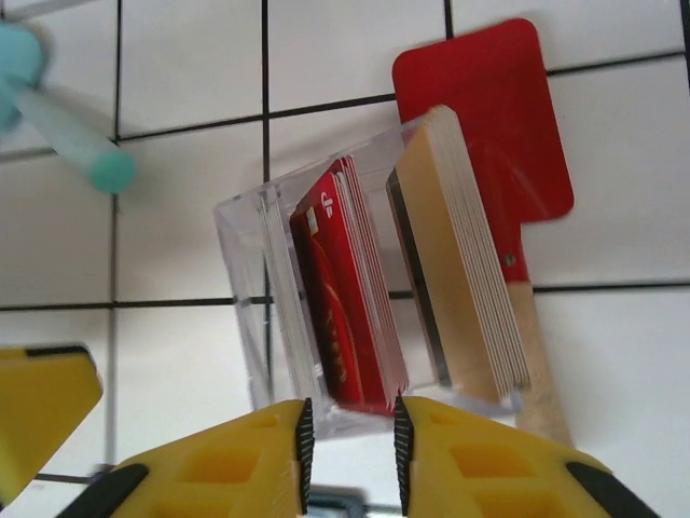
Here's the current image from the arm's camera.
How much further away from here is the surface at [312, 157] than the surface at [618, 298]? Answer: 4.2 centimetres.
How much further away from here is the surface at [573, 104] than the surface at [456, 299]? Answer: 6.2 centimetres.
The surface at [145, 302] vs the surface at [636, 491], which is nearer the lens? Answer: The surface at [636, 491].
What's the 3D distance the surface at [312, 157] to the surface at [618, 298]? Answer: 15.8 centimetres.
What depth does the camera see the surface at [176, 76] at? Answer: 25.1 centimetres.
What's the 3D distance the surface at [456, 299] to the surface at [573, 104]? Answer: 12.6 centimetres.
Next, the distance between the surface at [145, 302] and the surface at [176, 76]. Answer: 13.5 centimetres.
